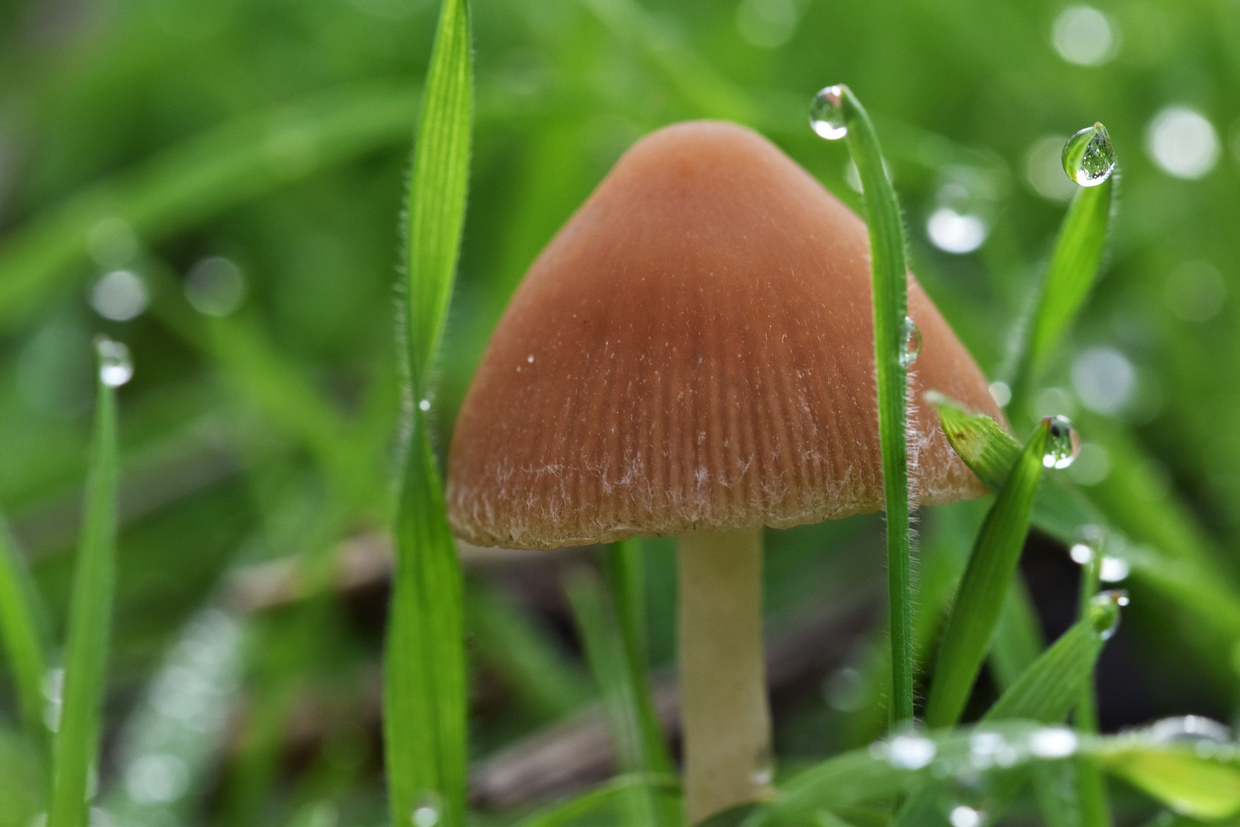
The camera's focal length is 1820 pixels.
Width across the brown mushroom cap, please.

1.9 cm

Measure the straight-line distance from the water droplet located at x=1188, y=730 to the brown mushroom cap located at x=697, y=364.

2.3 cm

Along the viewing direction, how far away is the water droplet located at x=1188, y=730?

6.9 cm

Give the true size of the green grass blade located at x=891, y=379 along its longest axis.

2.3 cm

